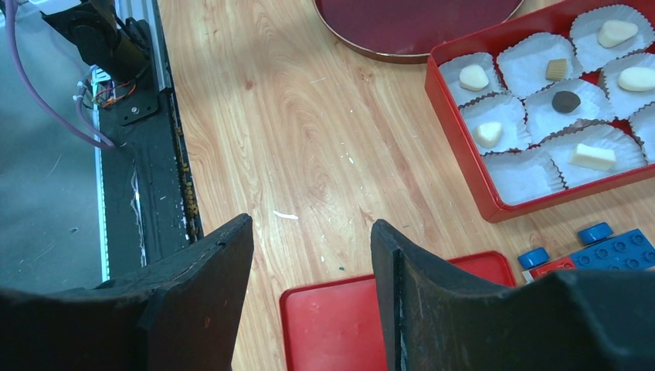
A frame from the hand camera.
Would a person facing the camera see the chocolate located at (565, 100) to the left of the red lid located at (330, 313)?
yes
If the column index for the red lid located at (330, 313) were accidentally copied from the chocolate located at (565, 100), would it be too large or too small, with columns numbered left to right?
too large
